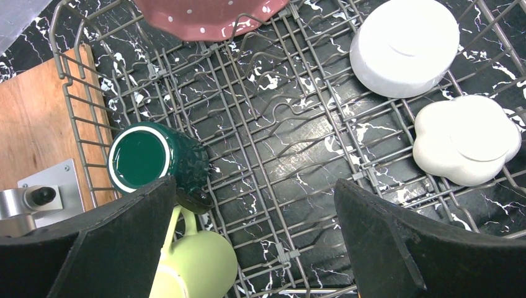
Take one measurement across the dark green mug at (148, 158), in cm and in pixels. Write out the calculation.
Actual size ≈ 11.0 cm
Opposite edges: (108, 156), (208, 162)
Size in the image = sqrt((208 - 108)^2 + (162 - 156)^2) = 100 px
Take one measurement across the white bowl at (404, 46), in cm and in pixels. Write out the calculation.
Actual size ≈ 9.9 cm
Opposite edges: (365, 20), (445, 72)
Size in the image = sqrt((445 - 365)^2 + (72 - 20)^2) = 95 px
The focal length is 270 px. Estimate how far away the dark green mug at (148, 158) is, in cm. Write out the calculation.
Distance = focal length * actual size / size in the image = 270 * 11.0 / 100 = 29.7 cm
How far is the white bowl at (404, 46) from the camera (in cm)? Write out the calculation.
Distance = focal length * actual size / size in the image = 270 * 9.9 / 95 = 28.1 cm
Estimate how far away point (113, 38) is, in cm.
41.3
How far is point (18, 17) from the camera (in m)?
0.438
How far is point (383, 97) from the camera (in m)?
0.324
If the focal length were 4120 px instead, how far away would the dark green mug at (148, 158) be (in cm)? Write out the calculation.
Distance = focal length * actual size / size in the image = 4120 * 11.0 / 100 = 453.2 cm
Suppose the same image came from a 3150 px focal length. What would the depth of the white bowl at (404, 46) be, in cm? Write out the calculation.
Distance = focal length * actual size / size in the image = 3150 * 9.9 / 95 = 328.3 cm
